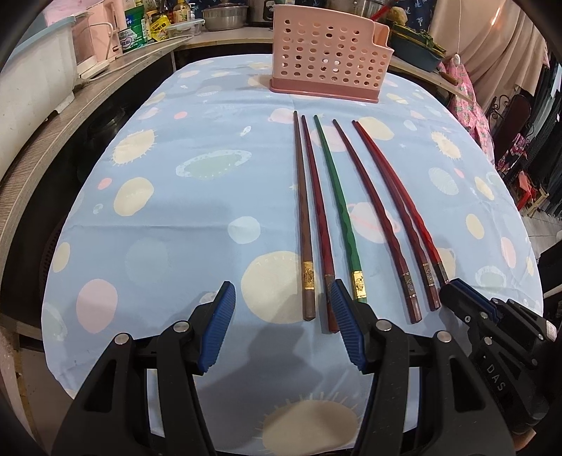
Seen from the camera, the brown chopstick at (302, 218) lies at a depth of 168 mm.
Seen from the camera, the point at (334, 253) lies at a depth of 155 mm.
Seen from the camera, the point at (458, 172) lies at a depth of 226 mm.
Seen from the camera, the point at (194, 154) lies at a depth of 202 mm.
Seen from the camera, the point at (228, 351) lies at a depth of 115 mm.
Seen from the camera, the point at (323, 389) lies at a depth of 105 mm.
